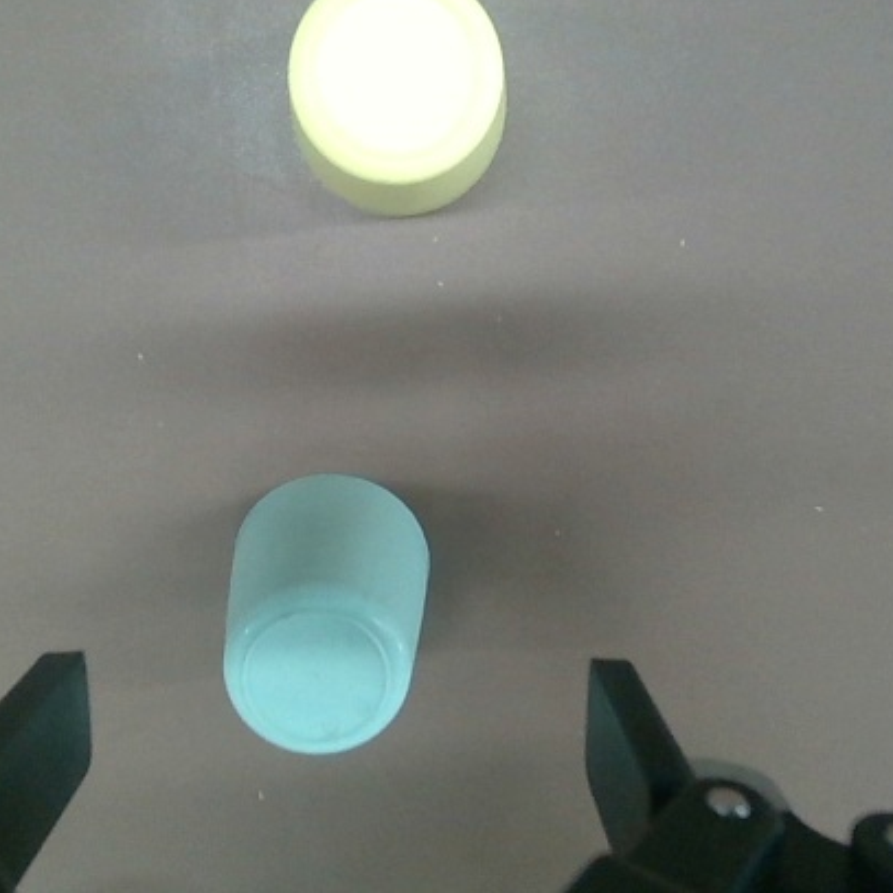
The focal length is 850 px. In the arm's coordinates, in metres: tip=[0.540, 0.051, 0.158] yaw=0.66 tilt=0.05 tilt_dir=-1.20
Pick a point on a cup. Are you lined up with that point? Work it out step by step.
Cup: pixel (325, 608)
Spot straight below the gripper: (375, 459)
Offset right in the picture ≈ -0.013 m
Offset up in the picture ≈ -0.024 m
Picture right, in the arm's axes = (cos(yaw), sin(yaw)) = (cos(0.66), sin(0.66)) = (0.790, 0.613)
Picture up, in the arm's axes = (-sin(yaw), cos(yaw)) = (-0.613, 0.790)
Move = offset right · picture right + offset up · picture up = -0.013 · (0.790, 0.613) + (-0.024) · (-0.613, 0.790) = (0.004, -0.027) m
Target = tip + move = (0.540, 0.051) + (0.004, -0.027) = (0.544, 0.024) m
Distance to move = √(0.004² + (-0.027)²) = 0.027 m
Lined up (within 0.02 m)? 0.027 ≥ 0.02, so no
